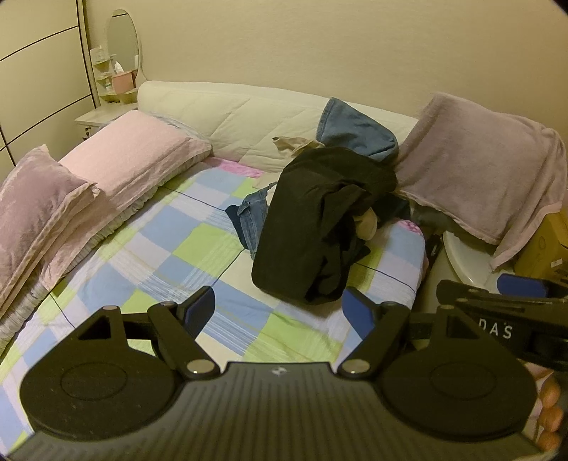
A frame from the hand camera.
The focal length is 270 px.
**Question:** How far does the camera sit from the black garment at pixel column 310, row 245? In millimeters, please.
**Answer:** around 492 millimeters

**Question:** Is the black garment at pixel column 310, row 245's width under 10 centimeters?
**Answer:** nope

